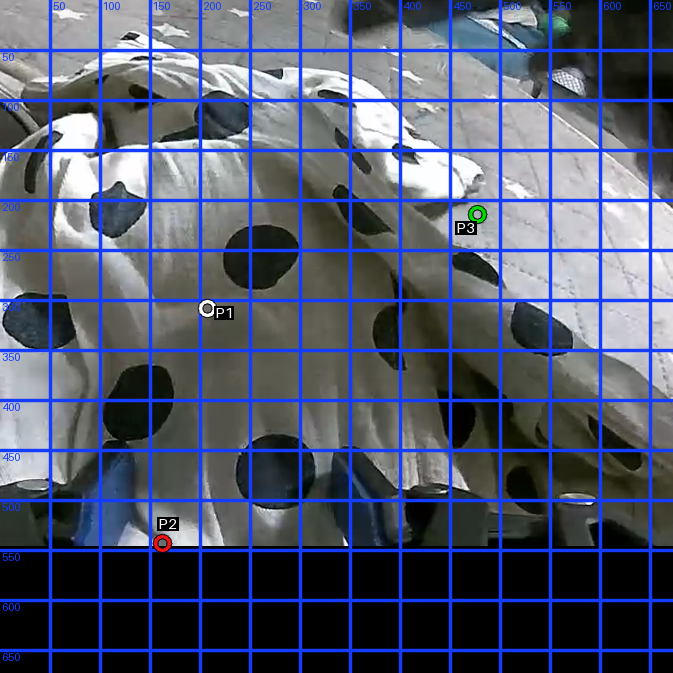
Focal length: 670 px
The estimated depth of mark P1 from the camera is 16.3cm.
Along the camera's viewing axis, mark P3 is 36.5cm out.
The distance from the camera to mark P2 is 13.2cm.
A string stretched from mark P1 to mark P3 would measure 23.4cm.
